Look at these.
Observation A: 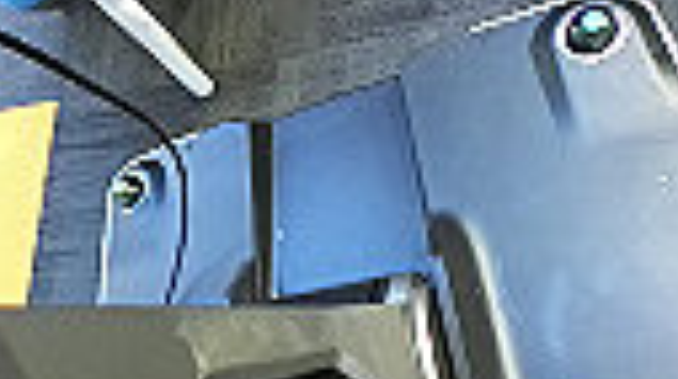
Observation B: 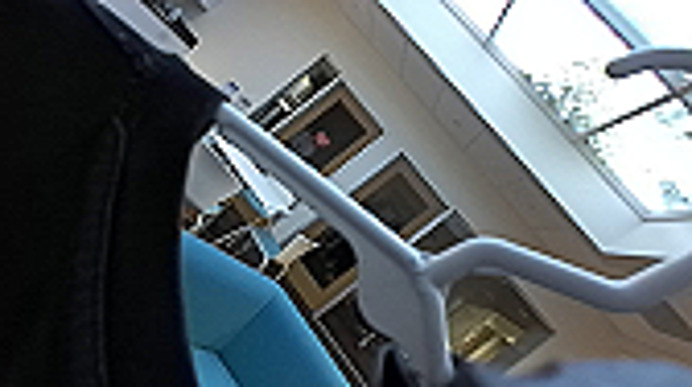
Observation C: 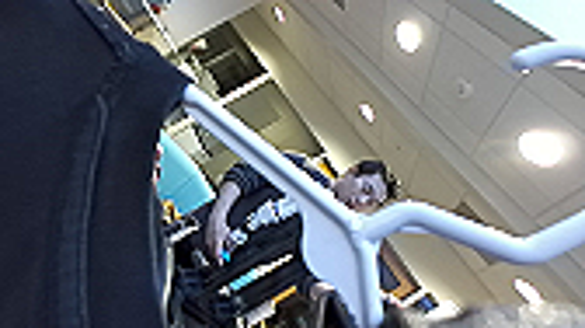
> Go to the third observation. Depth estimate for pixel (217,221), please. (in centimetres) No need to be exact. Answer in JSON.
{"estimate_cm": 107}
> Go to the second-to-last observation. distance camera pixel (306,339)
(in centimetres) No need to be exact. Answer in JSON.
{"estimate_cm": 138}
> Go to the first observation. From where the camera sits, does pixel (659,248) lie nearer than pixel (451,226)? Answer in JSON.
{"estimate": true}
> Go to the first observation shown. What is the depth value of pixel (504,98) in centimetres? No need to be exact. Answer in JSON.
{"estimate_cm": 46}
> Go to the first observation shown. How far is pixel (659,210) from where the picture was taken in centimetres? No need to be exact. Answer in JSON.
{"estimate_cm": 37}
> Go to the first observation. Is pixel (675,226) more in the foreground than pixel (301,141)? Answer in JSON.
{"estimate": true}
